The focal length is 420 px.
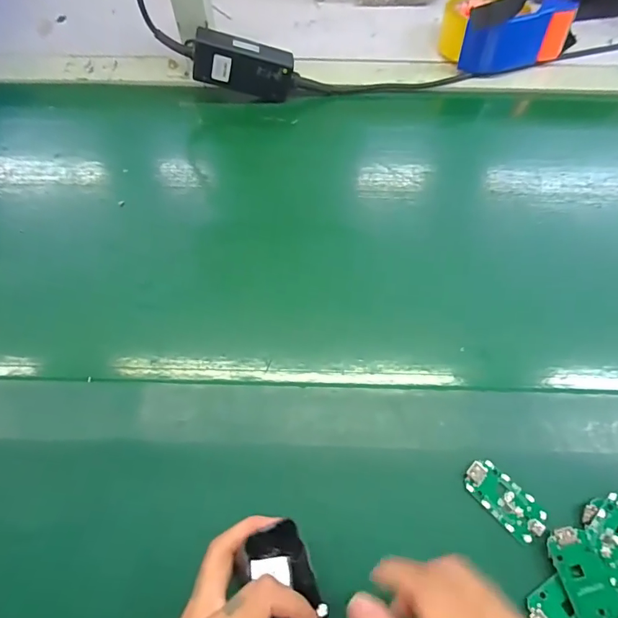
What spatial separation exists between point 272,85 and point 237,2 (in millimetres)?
250

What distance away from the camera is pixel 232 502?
0.416m

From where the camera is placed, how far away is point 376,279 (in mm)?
555

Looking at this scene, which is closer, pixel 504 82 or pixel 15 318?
pixel 15 318

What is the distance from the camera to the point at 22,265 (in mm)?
465

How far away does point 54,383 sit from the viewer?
1.237ft

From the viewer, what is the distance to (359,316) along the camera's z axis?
560 millimetres

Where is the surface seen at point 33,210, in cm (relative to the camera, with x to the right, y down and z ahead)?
(-30.5, -11.0, 47.1)

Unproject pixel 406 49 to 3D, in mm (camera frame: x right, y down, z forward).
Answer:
(136, -362, 594)

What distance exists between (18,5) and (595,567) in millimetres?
976

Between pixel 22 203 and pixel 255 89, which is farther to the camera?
pixel 255 89

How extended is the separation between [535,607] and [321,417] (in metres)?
0.196

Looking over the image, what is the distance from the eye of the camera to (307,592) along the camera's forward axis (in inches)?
10.79

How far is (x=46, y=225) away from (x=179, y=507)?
341mm

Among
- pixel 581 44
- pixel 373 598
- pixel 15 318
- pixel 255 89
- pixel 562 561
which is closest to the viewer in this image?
pixel 373 598

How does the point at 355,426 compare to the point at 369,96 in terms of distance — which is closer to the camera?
the point at 355,426

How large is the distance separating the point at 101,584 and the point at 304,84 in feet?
1.881

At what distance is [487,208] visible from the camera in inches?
19.73

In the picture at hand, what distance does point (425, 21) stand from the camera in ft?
2.045

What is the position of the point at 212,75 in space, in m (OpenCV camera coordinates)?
(-0.114, -0.277, 0.503)

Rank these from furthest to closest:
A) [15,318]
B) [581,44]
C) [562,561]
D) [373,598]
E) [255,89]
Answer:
[581,44]
[255,89]
[15,318]
[562,561]
[373,598]

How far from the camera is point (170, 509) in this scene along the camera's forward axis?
1.342 ft

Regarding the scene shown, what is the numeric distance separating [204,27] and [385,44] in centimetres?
25.7
